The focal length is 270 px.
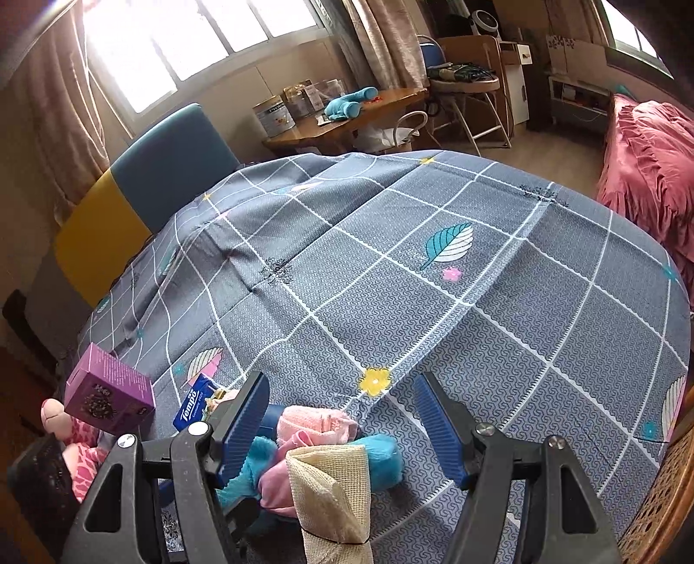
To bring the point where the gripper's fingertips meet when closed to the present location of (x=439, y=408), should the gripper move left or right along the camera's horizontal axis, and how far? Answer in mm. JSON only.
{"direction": "right", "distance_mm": 34}

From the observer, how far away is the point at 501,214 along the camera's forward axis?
0.857 ft

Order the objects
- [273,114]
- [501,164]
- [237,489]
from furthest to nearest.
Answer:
[273,114] → [501,164] → [237,489]

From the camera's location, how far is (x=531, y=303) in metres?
0.19

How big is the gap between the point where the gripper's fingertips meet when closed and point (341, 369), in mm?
100

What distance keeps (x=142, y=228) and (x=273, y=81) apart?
2.785ft

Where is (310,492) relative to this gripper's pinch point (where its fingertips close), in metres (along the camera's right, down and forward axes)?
(-0.015, 0.050, -0.030)

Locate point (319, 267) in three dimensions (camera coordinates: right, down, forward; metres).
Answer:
(-0.026, -0.043, 0.319)

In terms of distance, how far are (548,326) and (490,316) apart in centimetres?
5.5

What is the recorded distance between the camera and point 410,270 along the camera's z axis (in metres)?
0.27

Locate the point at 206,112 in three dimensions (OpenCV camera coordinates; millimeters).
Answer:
(-557, -790, 786)

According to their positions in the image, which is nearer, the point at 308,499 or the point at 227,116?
the point at 308,499

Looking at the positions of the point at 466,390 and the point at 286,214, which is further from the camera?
the point at 286,214

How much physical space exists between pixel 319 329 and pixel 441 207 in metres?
0.21

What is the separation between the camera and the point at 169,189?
0.66 meters

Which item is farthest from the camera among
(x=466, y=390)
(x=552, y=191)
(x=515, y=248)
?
(x=552, y=191)

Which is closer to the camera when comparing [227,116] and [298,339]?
[298,339]

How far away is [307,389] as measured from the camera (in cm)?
22.4

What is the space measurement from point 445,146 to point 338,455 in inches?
64.49

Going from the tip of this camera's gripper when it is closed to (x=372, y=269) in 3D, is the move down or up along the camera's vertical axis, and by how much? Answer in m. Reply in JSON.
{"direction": "up", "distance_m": 0.073}

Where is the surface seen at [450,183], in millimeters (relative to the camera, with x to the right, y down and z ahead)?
(155, -170, 329)

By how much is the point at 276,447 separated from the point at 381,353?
116mm

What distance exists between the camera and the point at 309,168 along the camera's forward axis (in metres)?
0.53

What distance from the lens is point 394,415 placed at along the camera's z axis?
18.4 centimetres

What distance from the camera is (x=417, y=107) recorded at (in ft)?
2.42

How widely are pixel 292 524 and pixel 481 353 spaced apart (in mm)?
201

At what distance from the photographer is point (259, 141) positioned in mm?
974
